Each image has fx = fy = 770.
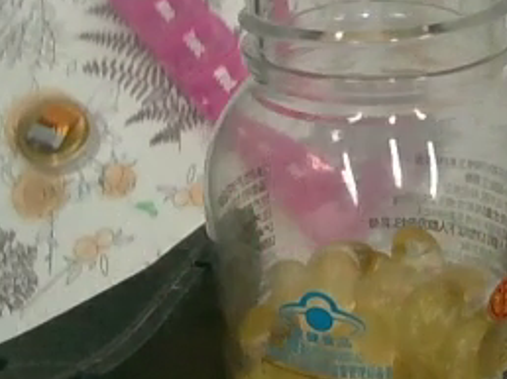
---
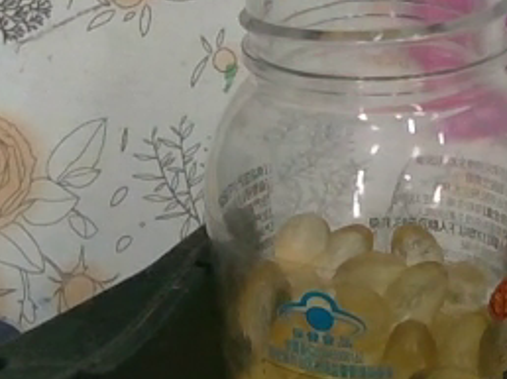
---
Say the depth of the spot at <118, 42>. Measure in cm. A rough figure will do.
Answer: 27
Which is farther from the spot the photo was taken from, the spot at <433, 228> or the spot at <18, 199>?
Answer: spot at <18, 199>
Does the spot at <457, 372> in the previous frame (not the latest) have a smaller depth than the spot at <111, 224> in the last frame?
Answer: Yes
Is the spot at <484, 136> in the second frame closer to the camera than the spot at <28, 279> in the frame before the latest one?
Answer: Yes
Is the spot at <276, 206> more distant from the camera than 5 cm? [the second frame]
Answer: Yes
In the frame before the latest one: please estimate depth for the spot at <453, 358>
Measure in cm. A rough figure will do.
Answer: 10
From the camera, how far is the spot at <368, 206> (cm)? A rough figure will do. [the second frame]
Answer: 9
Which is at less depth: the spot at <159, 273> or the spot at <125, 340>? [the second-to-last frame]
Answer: spot at <125, 340>
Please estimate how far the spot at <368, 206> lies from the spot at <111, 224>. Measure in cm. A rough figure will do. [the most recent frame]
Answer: 18
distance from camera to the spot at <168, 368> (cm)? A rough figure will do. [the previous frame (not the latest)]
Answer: 10
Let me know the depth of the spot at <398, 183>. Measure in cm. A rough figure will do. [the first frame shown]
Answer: 9
